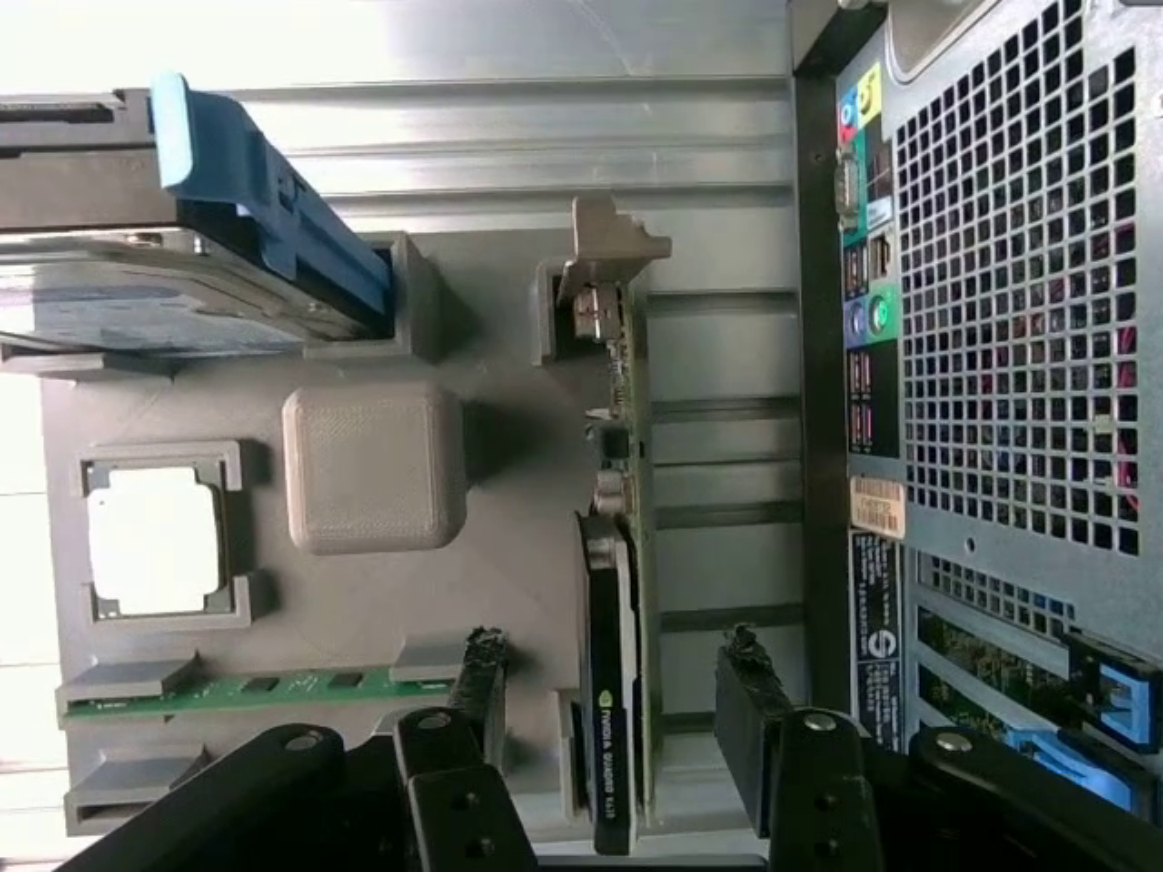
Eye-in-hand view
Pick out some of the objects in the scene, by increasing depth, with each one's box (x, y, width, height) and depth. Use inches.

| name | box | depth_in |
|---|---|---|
| hard drive | [0, 76, 394, 280] | 4.2 |
| green RAM stick | [64, 667, 388, 52] | 9.6 |

